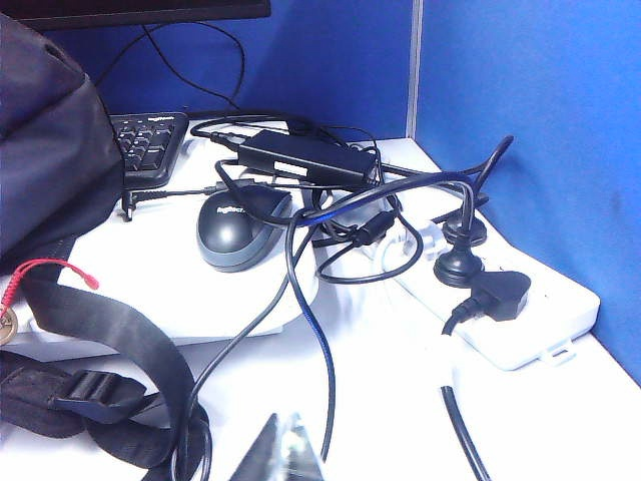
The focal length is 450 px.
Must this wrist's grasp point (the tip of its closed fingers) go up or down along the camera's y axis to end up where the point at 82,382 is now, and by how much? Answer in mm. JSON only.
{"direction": "down", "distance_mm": 35}

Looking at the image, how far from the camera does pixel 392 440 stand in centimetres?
25.6

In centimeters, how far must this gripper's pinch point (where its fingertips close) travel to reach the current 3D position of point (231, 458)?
17.9

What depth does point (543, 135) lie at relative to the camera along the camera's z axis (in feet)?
1.22

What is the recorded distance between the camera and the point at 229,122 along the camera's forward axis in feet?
2.02

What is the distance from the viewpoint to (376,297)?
0.37 meters

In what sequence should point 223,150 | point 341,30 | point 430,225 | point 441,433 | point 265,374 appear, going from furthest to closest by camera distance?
1. point 341,30
2. point 223,150
3. point 430,225
4. point 265,374
5. point 441,433

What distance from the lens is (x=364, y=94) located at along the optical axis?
0.69 m

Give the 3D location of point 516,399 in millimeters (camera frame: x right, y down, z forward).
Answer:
(116, 98, 280)

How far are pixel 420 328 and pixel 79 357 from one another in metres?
0.23

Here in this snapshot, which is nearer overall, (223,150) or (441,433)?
(441,433)

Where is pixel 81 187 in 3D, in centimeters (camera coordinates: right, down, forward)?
(-15.2, -3.2, 28.5)

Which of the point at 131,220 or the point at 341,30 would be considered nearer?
the point at 131,220

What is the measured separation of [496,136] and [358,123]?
0.30 meters

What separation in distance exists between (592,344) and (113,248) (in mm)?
348

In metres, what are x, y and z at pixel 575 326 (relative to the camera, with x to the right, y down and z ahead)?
(0.170, 0.059, 0.312)

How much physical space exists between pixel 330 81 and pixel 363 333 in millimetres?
453

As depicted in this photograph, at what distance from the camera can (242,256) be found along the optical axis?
0.986 feet

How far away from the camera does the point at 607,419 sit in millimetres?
265

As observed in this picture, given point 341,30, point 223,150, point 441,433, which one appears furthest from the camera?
point 341,30

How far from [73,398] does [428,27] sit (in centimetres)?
58.6

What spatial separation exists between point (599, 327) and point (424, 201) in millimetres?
237

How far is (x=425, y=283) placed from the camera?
35.0cm

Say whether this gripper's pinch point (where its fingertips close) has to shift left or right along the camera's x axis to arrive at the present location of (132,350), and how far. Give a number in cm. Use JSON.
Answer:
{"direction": "left", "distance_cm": 7.7}

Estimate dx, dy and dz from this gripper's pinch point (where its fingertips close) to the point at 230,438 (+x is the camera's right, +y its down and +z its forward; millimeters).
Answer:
(-45, 76, 165)

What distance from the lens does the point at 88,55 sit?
61.5 cm

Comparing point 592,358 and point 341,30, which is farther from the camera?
point 341,30
